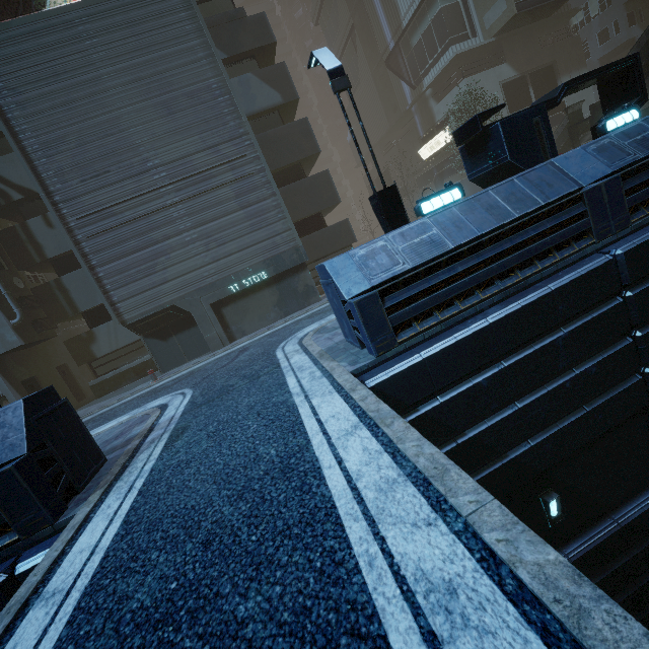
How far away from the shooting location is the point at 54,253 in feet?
54.0

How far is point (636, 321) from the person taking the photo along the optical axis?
275 inches

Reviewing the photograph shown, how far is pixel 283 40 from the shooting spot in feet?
245

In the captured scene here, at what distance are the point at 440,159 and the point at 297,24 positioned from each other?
70.6m

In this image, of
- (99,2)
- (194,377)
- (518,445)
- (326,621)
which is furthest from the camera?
(99,2)

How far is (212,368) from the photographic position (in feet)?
39.9

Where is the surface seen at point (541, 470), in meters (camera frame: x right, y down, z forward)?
(4.53, 3.05, 6.80)

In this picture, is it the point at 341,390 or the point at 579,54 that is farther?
the point at 579,54

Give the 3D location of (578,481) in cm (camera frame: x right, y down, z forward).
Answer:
(575, 355, 735)

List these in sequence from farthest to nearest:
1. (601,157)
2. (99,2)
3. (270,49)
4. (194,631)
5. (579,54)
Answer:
(579,54), (270,49), (99,2), (601,157), (194,631)

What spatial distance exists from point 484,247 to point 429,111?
31372 millimetres

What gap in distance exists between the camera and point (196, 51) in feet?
46.7

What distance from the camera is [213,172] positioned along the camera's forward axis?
1494 cm

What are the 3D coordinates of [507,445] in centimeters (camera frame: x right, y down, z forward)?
(369, 244, 654)

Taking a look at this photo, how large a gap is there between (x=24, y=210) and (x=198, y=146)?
9848 millimetres

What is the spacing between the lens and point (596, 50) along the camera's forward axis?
111 feet

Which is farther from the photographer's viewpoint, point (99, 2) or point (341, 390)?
point (99, 2)

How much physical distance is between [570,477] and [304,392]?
6.40m

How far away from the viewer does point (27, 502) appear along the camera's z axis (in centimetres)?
512

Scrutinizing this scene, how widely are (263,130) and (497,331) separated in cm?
1793

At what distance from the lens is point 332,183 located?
1914cm

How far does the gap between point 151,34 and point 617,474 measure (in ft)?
72.7

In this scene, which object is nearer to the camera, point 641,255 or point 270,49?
point 641,255
